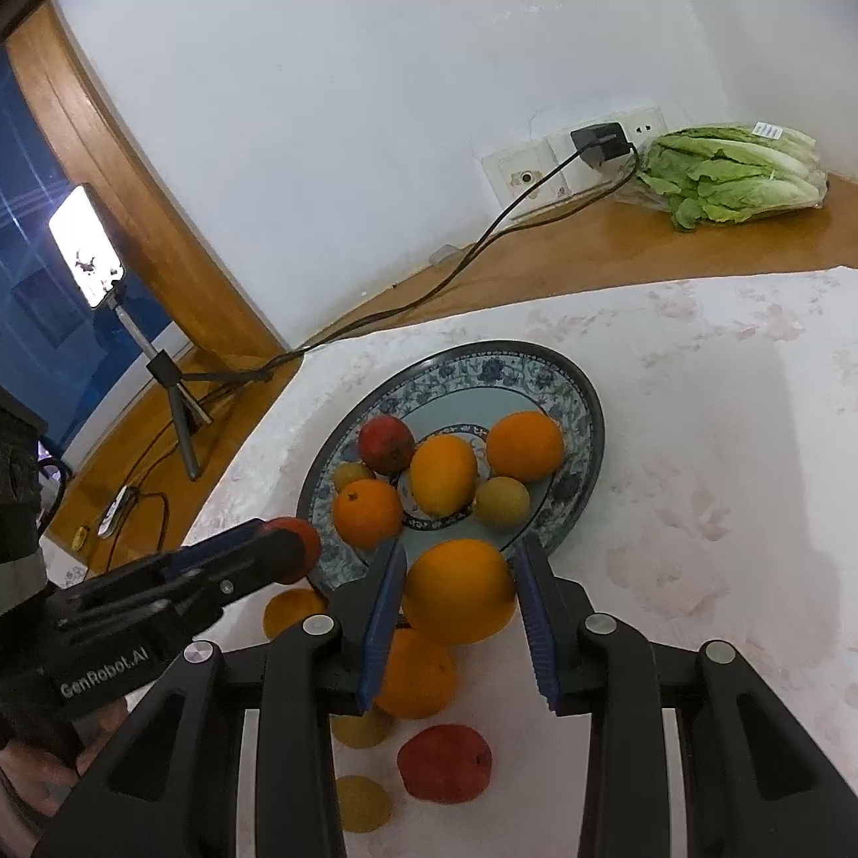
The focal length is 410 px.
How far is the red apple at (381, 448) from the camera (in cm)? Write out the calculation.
Actual size ≈ 2.9 cm
Endpoints: (367, 464), (405, 425)
Size in the image = √((405 - 367)² + (464 - 425)²) = 54 px
Depth = focal length × actual size / size in the image = 410 × 2.9 / 54 = 22.0 cm
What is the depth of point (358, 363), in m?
0.360
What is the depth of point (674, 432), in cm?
16.9
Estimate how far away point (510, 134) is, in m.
0.377
